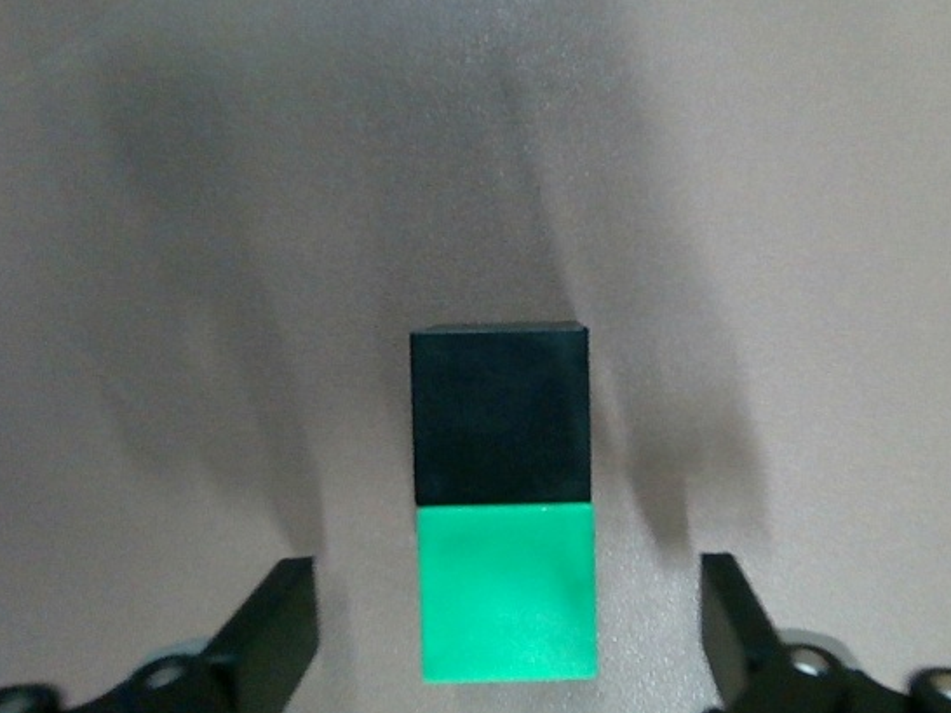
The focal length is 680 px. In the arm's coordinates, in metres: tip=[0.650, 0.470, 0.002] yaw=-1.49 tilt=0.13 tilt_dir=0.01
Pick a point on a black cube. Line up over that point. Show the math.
Black cube: at (500, 412)
Spot straight below the gripper: (508, 569)
Error right in the image ≈ 0.000 m
Error up in the image ≈ 0.043 m
Image right, in the arm's axes = (cos(yaw), sin(yaw)) = (cos(-1.49), sin(-1.49)) = (0.081, -0.997)
Image up, in the arm's axes = (-sin(yaw), cos(yaw)) = (0.997, 0.081)
Move = error right × image right + error up × image up = 0.000 × (0.081, -0.997) + 0.043 × (0.997, 0.081) = (0.043, 0.003) m
Target = tip + move = (0.650, 0.470) + (0.043, 0.003) = (0.693, 0.473) m
Distance to move = √(0.043² + 0.003²) = 0.043 m
Already lined up (within 0.02 m)? 0.043 ≥ 0.02, so no
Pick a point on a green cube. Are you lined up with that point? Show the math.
Green cube: at (509, 591)
Spot straight below the gripper: (508, 569)
Error right in the image ≈ 0.002 m
Error up in the image ≈ 0.008 m (measured in the arm's xy plane; from this camera angle, the point appears below the landing spot)
Image right, in the arm's axes = (cos(yaw), sin(yaw)) = (cos(-1.49), sin(-1.49)) = (0.081, -0.997)
Image up, in the arm's axes = (-sin(yaw), cos(yaw)) = (0.997, 0.081)
Move = error right × image right + error up × image up = 0.002 × (0.081, -0.997) + 0.008 × (0.997, 0.081) = (0.008, -0.001) m
Target = tip + move = (0.650, 0.470) + (0.008, -0.001) = (0.658, 0.469) m
Distance to move = √(0.008² + (-0.001)²) = 0.008 m
Lined up (within 0.02 m)? 0.008 < 0.02, so yes
